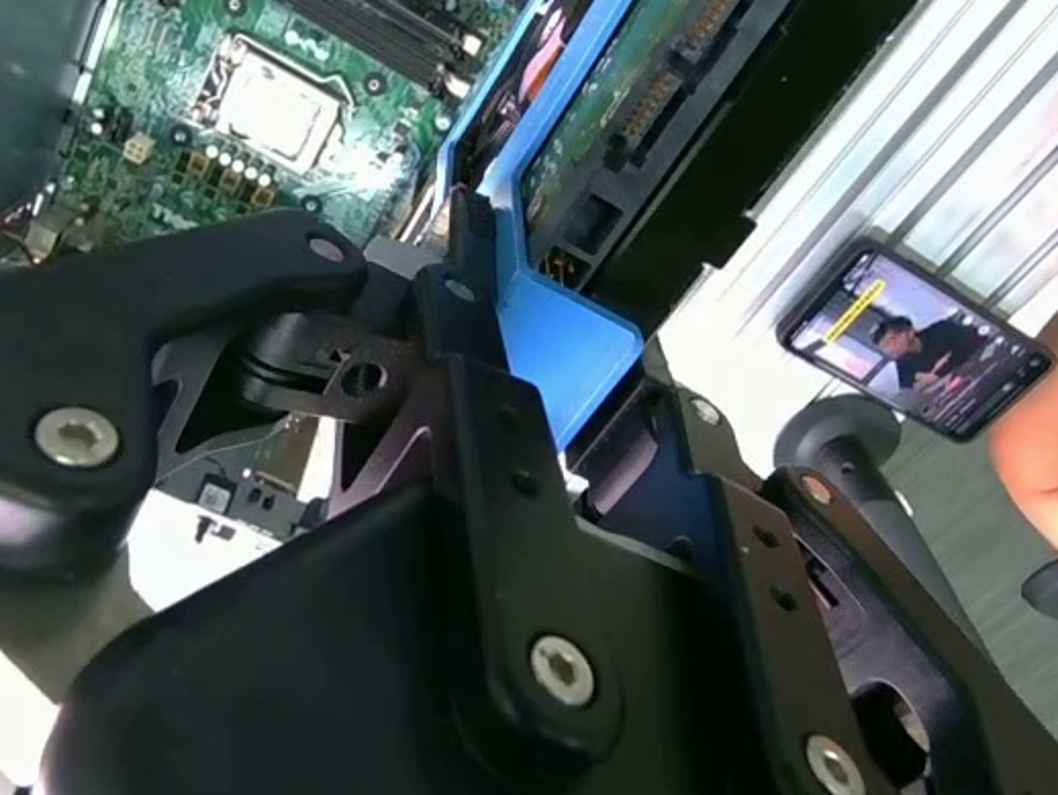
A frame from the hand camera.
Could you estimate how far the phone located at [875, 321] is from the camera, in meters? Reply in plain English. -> The z-distance from the camera to the phone located at [875, 321] is 0.471 m.
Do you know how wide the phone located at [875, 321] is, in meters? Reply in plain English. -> The phone located at [875, 321] measures 0.079 m across.
